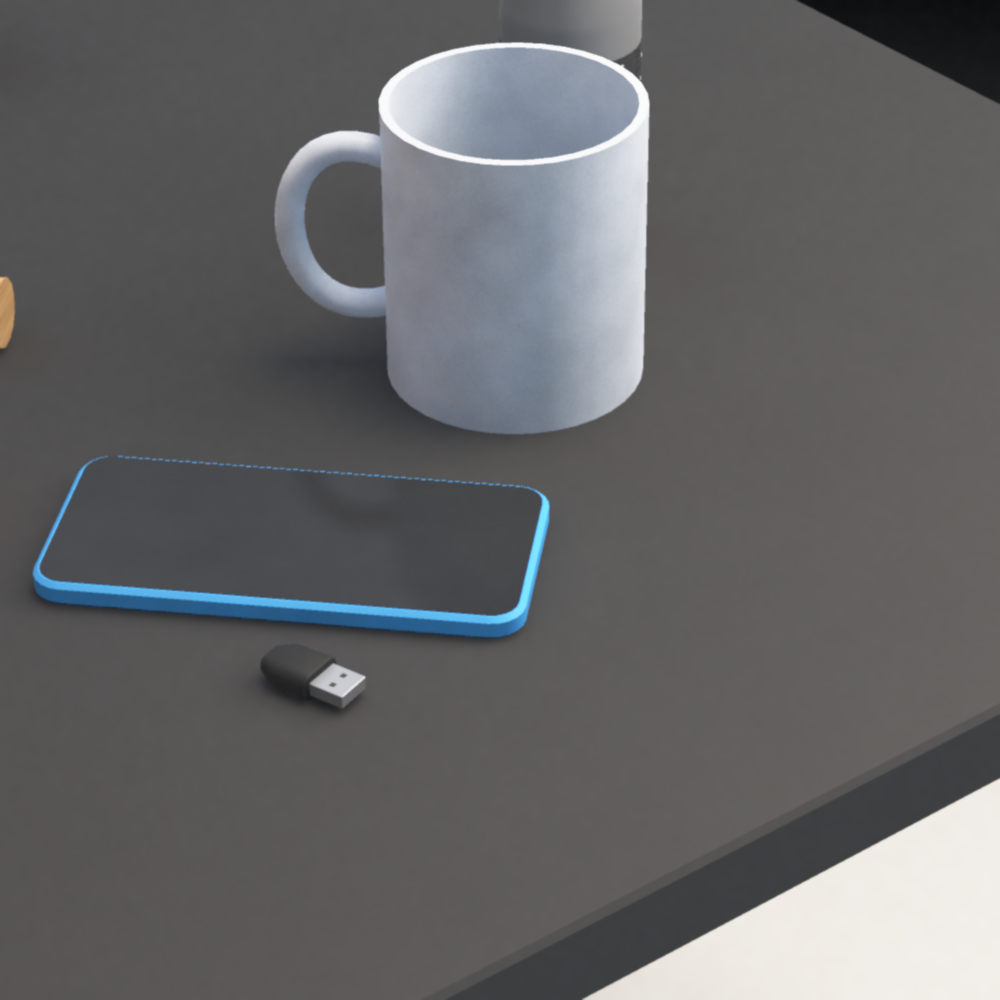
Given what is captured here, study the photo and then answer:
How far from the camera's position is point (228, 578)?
93.2cm

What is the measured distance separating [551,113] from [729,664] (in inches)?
9.09

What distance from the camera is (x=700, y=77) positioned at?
1.235m

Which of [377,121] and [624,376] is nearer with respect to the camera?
[624,376]

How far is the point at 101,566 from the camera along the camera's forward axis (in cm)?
93.8

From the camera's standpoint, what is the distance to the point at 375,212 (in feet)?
3.748

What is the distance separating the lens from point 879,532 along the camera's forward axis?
3.165ft

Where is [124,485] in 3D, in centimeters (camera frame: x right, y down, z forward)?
(-12.1, -0.5, 97.5)

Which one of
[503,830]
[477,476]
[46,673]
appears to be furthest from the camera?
[477,476]

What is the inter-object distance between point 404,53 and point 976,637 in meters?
0.447

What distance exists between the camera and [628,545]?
960mm

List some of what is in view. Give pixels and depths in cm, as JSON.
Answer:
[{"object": "mug", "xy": [499, 240], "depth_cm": 97.3}]

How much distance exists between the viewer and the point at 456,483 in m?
0.975

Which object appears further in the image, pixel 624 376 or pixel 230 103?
pixel 230 103

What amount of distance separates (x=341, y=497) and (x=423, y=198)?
0.329ft

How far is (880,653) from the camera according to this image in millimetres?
912

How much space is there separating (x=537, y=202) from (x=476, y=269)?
0.105 ft

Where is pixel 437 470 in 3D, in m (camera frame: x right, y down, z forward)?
(-0.021, -0.010, 0.996)
